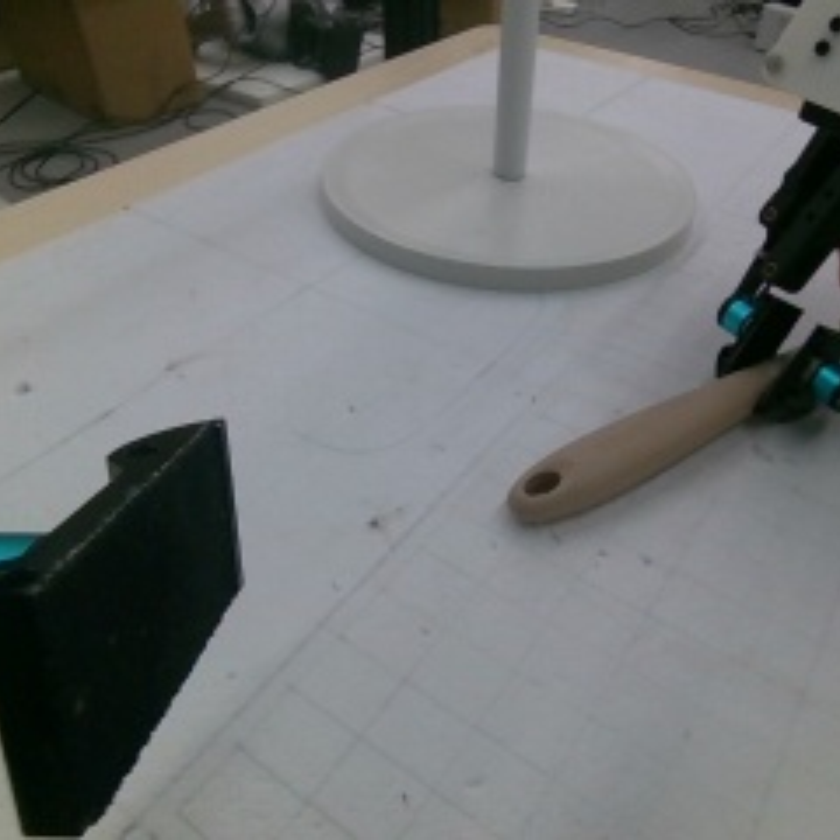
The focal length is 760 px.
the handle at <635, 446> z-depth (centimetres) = 26.6
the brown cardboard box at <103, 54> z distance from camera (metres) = 1.901
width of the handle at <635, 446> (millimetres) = 21
